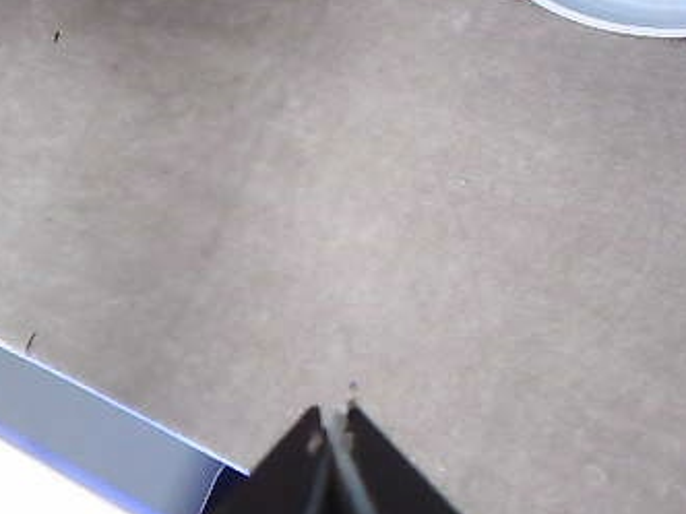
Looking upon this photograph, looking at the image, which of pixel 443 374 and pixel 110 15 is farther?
pixel 110 15

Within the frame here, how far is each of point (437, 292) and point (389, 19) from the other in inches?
4.97

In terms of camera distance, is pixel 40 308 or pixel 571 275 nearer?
pixel 571 275

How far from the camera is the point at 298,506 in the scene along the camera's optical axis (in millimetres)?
99

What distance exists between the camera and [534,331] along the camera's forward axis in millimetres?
365

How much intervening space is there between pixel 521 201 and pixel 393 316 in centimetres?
7.0

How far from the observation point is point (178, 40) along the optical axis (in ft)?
1.491

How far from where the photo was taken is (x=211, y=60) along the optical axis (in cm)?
44.6

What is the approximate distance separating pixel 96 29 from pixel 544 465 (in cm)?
30.6

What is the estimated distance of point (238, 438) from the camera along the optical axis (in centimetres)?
40.1

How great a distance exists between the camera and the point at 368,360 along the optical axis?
387 millimetres

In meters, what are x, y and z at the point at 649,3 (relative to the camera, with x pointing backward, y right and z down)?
(-0.368, 0.120, -0.100)

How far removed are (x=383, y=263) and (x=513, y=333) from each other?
63 mm

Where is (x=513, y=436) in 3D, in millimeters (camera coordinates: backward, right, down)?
(-360, 66, 69)

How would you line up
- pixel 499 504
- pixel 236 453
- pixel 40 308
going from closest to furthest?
pixel 499 504 → pixel 236 453 → pixel 40 308

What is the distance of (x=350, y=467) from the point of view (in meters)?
0.109

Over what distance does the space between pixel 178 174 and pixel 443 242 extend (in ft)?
0.442

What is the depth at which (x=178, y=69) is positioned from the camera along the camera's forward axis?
0.451 m

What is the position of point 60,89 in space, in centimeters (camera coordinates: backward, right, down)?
(-47.5, -14.4, -8.6)

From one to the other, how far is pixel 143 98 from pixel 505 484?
0.250 metres

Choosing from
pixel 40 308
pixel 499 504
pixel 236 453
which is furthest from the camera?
pixel 40 308

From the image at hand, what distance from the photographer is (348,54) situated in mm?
419
